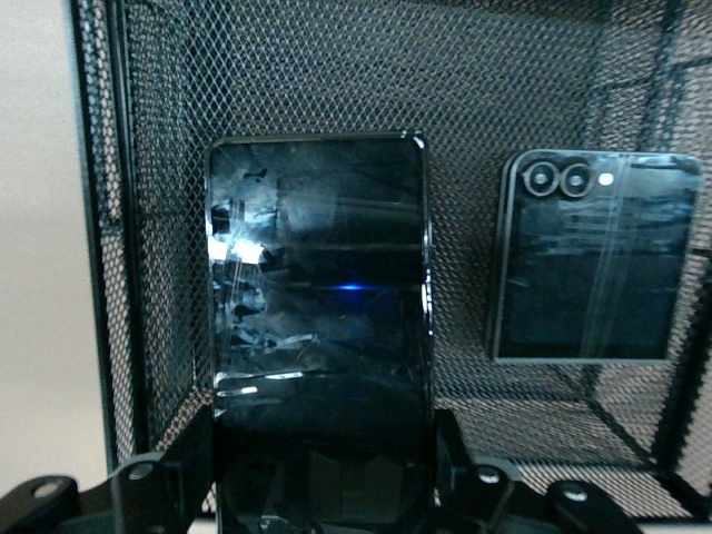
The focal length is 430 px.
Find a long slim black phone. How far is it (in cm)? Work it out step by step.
Position in the image: (319, 289)
Opposite edges: (212, 339), (430, 332)
Apparent size = √((430 − 212)² + (339 − 332)²) = 218 px
Actual size ≈ 6.8 cm
Depth = focal length × actual size ÷ apparent size = 430 × 6.8 ÷ 218 = 13.4 cm
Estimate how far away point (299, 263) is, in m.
0.13
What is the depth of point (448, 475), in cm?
11.6
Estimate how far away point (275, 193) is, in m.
0.13
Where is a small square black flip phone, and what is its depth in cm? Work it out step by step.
Position in the image: (595, 261)
Opposite edges: (584, 362), (603, 151)
Apparent size = √((603 − 584)² + (362 − 151)²) = 212 px
Actual size ≈ 8.0 cm
Depth = focal length × actual size ÷ apparent size = 430 × 8.0 ÷ 212 = 16.2 cm
